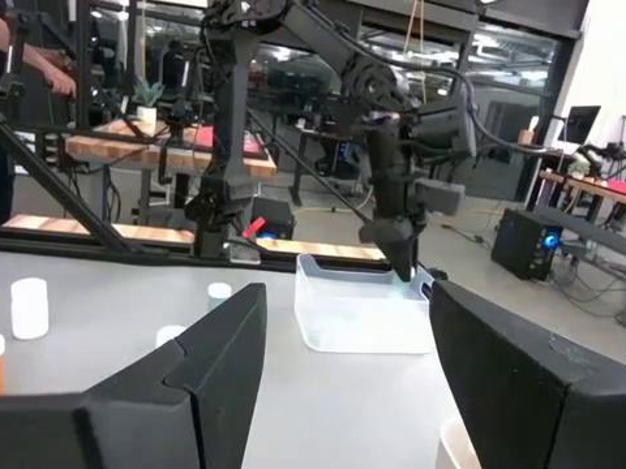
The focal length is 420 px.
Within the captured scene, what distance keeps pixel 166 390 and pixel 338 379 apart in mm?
452

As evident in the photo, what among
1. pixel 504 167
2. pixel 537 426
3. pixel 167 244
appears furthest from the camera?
pixel 504 167

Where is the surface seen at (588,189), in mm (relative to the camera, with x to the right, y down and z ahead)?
(2057, -335, 3102)

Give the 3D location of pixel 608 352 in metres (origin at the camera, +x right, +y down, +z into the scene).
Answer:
(1.718, 0.686, 2.421)

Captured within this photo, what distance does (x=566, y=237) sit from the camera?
349.1 cm

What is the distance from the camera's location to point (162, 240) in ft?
2.410

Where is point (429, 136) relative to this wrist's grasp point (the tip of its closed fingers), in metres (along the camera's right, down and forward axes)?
(0.125, -0.133, 0.383)

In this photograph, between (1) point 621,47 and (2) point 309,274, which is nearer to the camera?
(2) point 309,274

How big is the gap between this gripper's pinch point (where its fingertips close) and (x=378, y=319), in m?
0.439

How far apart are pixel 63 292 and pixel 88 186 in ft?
4.266

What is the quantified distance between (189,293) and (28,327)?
203 mm

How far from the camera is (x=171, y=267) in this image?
680 millimetres

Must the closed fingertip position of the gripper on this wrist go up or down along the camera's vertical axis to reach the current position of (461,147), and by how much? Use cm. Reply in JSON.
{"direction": "up", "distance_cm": 11.7}

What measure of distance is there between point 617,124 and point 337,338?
489.5cm

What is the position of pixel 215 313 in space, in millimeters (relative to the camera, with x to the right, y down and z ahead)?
(-20, 16, 86)

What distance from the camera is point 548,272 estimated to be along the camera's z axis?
3.415 metres

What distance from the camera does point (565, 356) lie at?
65 millimetres

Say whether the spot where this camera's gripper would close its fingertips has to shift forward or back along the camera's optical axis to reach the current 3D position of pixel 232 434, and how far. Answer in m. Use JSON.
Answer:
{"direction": "back", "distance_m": 0.033}

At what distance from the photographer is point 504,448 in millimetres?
74

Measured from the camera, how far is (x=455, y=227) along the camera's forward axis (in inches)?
177.55

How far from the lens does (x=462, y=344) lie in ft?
0.287

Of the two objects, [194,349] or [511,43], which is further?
[511,43]

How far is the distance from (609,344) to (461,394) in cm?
305.5

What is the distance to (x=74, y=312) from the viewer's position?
52.3 centimetres

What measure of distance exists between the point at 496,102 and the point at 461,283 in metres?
2.721

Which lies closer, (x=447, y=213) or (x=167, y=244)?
(x=447, y=213)

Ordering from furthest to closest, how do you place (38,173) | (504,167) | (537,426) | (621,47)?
(504,167), (621,47), (38,173), (537,426)
